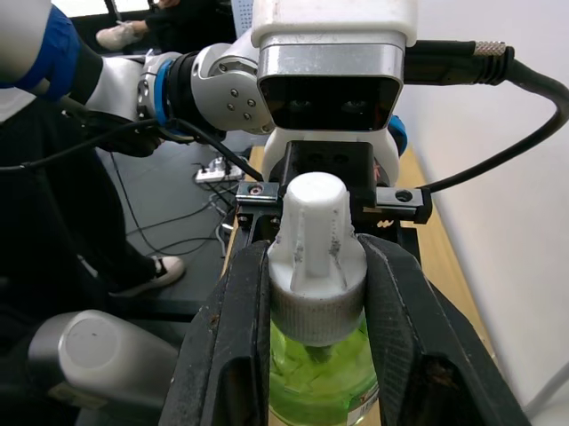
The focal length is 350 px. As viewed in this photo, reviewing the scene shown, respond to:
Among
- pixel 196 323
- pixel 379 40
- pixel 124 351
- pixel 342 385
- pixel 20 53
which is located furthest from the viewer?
pixel 124 351

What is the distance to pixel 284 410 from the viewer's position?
11.7 cm

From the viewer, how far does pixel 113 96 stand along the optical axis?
26.5 cm

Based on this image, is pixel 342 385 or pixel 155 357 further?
pixel 155 357

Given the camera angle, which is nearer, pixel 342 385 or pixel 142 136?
pixel 342 385

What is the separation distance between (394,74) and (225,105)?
0.174 m

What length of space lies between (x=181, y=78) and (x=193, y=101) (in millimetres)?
18

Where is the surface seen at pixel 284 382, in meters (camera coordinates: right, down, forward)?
(0.000, 0.054, 0.111)

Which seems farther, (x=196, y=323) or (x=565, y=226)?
(x=565, y=226)

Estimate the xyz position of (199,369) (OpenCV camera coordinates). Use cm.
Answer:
(-1.4, 2.6, 5.9)

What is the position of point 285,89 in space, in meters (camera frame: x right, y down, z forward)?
(0.001, -0.037, 0.102)

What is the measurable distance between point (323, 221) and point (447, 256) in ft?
1.327

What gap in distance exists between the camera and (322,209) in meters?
0.079

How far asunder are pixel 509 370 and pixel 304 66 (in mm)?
369

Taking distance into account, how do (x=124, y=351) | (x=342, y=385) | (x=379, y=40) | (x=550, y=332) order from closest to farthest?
(x=379, y=40), (x=342, y=385), (x=550, y=332), (x=124, y=351)

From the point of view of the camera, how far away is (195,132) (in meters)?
0.262

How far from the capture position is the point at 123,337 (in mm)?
386

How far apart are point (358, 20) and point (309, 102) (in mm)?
29

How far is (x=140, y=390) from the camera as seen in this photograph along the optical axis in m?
0.392

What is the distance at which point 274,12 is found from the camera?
9.1cm

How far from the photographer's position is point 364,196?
12.7 centimetres

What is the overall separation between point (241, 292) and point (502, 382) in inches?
1.93

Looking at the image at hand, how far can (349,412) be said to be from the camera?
4.55 inches
